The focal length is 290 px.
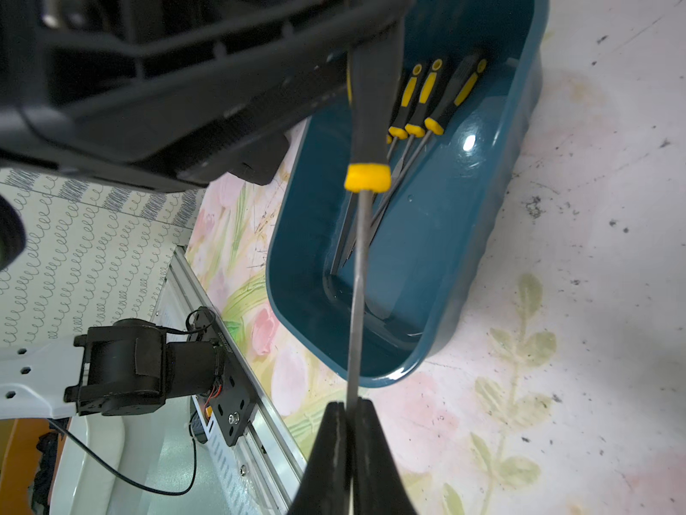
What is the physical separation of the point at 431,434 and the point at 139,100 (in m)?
0.23

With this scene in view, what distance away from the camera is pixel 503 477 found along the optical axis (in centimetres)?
17.2

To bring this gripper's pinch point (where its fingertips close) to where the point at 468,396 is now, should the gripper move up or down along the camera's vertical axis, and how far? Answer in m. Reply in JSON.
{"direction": "down", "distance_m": 0.037}

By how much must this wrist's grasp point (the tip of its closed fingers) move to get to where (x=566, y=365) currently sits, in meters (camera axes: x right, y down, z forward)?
(0.123, 0.007, 0.064)

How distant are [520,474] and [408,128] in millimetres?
235

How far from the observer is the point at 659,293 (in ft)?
0.46

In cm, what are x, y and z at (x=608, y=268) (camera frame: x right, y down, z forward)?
(14.4, 0.6, 15.5)

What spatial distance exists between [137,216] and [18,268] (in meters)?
0.18

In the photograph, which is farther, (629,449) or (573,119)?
(573,119)

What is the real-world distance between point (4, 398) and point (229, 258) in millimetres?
253

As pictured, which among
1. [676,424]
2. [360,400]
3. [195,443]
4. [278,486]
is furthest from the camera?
[195,443]

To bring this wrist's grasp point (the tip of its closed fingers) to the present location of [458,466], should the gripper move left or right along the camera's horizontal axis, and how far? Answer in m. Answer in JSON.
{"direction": "right", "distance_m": 0.074}

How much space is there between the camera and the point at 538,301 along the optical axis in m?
0.17

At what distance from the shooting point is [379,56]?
2.81 inches

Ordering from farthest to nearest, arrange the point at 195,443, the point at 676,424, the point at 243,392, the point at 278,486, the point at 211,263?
the point at 211,263, the point at 195,443, the point at 243,392, the point at 278,486, the point at 676,424

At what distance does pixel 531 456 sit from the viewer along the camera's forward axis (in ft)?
0.54

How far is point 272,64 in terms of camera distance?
6.1 cm

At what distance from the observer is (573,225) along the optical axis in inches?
6.61

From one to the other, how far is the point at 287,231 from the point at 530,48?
0.658 ft

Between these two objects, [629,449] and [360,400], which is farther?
[629,449]

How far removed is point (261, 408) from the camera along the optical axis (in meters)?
0.34

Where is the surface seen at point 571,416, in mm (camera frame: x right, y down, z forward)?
(124, 80, 156)

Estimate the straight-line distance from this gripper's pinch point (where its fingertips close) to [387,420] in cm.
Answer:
15.2

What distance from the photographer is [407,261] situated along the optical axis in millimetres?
235

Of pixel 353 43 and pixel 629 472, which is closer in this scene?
pixel 353 43

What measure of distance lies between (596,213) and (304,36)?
7.21 inches

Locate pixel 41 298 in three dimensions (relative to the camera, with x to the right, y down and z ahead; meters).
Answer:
(-0.519, 0.065, 0.500)
